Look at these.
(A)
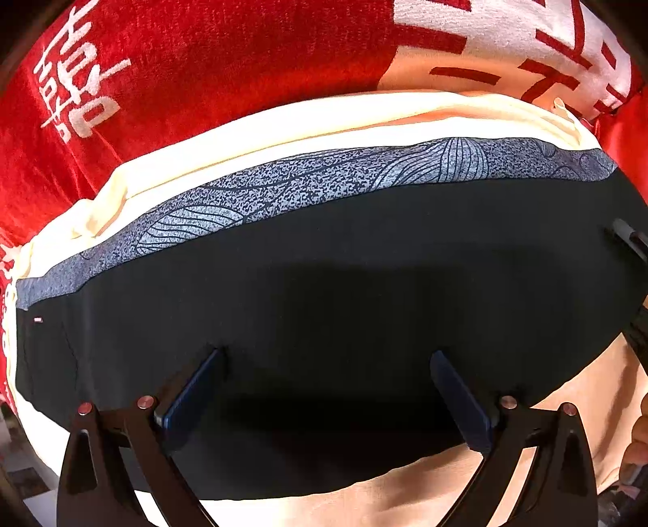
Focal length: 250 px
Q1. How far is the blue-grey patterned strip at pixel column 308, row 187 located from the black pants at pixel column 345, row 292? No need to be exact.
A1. The direct distance between the blue-grey patterned strip at pixel column 308, row 187 and the black pants at pixel column 345, row 292 works out to 7 cm.

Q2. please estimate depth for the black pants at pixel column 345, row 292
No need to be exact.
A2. The camera is separated from the black pants at pixel column 345, row 292 by 14 cm.

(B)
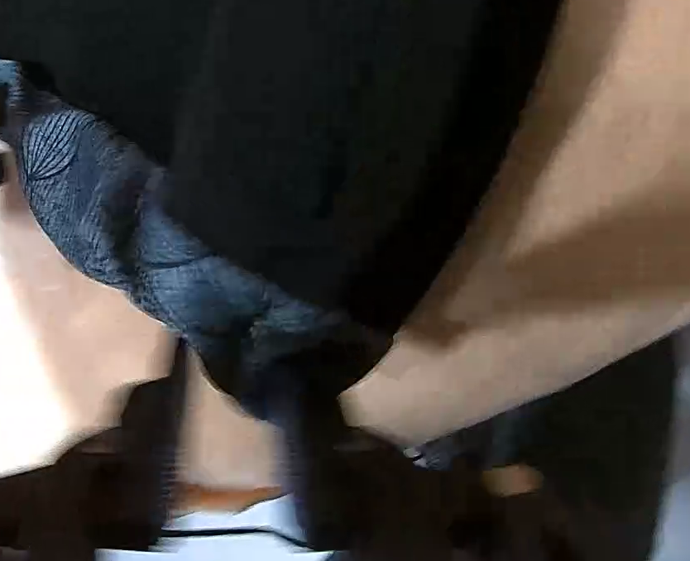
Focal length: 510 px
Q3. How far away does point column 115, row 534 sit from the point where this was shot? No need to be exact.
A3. Relative to the camera, point column 115, row 534 sits at a depth of 6 cm.

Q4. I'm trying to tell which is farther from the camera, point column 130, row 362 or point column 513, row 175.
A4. Comparing point column 130, row 362 with point column 513, row 175, the object at greater depth is point column 130, row 362.

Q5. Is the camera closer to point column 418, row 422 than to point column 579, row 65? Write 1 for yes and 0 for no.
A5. 0

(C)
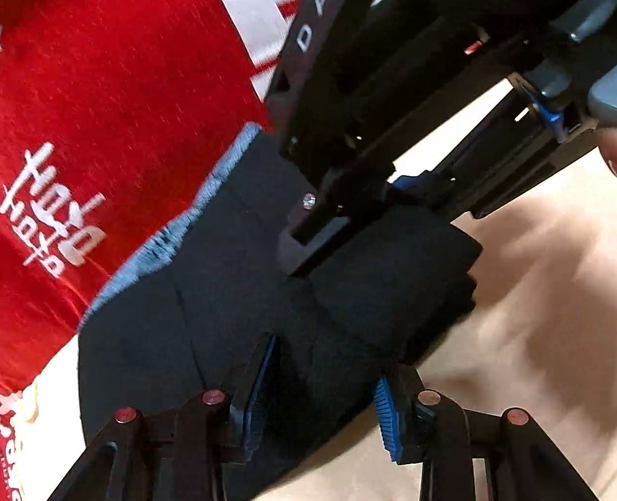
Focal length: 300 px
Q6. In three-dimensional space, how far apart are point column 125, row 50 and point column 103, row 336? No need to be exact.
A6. The estimated distance from point column 103, row 336 to point column 125, row 50 is 25 cm.

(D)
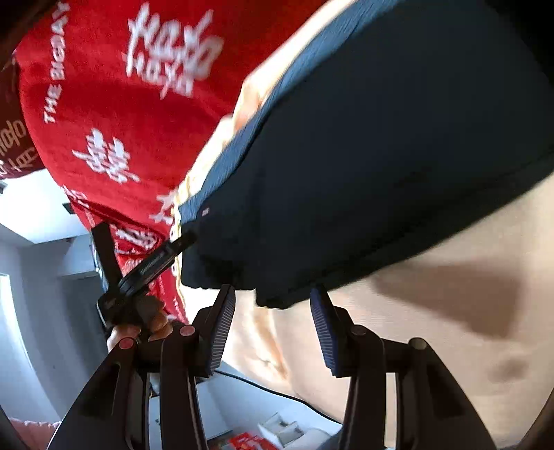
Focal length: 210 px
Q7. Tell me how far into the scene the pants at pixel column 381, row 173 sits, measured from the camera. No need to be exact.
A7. Relative to the camera, the pants at pixel column 381, row 173 sits at a depth of 13 cm.

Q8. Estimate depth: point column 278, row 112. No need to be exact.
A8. Looking through the camera, point column 278, row 112 is about 20 cm away.

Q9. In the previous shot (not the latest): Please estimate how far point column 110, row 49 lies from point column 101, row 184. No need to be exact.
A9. Straight-line distance, point column 110, row 49 to point column 101, row 184: 14 cm.

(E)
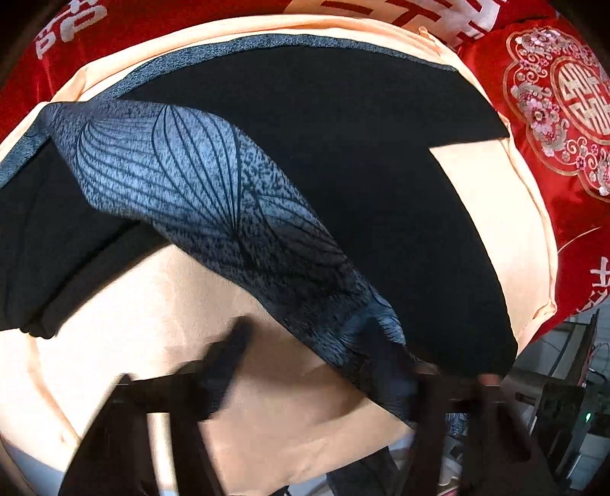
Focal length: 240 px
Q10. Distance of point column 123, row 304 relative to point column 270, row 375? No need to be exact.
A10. Going straight from point column 270, row 375 to point column 123, row 304 covers 11 cm.

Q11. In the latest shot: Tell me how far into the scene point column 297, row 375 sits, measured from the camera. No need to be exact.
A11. The distance between the lens and point column 297, row 375 is 14 cm.

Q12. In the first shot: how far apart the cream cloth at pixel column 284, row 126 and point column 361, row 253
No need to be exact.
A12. The Euclidean distance from the cream cloth at pixel column 284, row 126 to point column 361, row 253 measures 10 cm.

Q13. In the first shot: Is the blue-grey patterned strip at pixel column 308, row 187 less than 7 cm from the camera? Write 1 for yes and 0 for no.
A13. 0

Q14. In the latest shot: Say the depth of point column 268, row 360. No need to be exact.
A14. The distance between the lens and point column 268, row 360 is 14 cm.

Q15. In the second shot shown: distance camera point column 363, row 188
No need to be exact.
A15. Along the camera's viewing axis, point column 363, row 188 is 11 cm out.

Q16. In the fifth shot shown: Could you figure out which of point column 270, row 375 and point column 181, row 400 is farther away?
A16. Of point column 270, row 375 and point column 181, row 400, the camera is farther from point column 270, row 375.

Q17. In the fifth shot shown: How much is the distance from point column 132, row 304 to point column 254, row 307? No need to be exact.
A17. As the crow flies, point column 132, row 304 to point column 254, row 307 is 8 cm.

